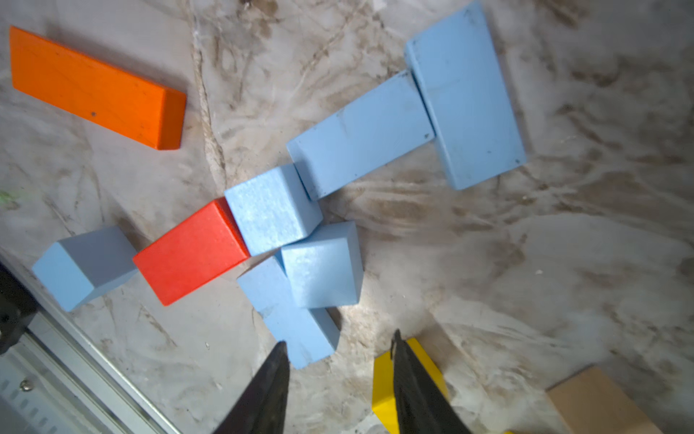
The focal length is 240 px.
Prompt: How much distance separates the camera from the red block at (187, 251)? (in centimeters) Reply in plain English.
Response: The red block at (187, 251) lies at roughly 11.5 cm from the camera.

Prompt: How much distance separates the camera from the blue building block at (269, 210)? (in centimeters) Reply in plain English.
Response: The blue building block at (269, 210) lies at roughly 10.3 cm from the camera.

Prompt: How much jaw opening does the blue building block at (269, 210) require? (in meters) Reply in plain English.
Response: A grasp on the blue building block at (269, 210) requires a jaw opening of about 0.033 m.

